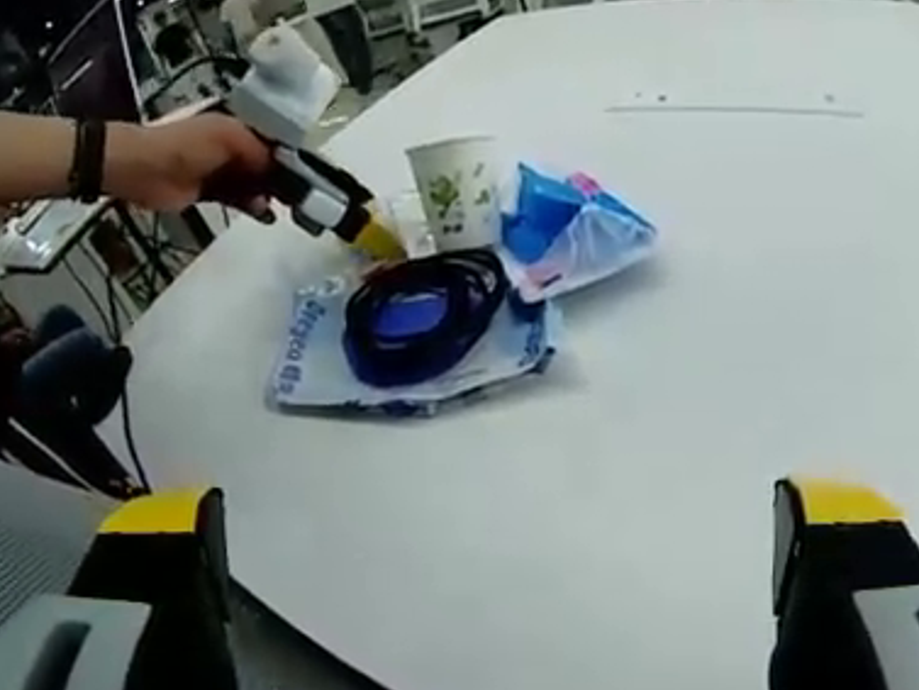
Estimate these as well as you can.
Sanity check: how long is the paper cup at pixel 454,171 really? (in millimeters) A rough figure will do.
78
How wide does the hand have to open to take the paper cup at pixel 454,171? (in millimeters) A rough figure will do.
54
